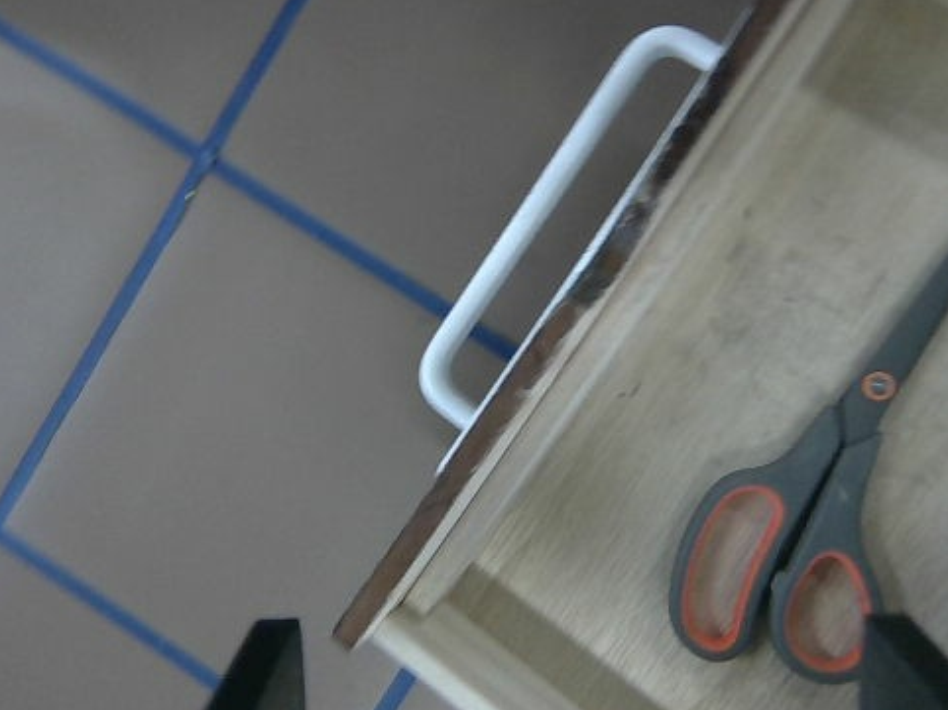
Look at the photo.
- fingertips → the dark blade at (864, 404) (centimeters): 21.4
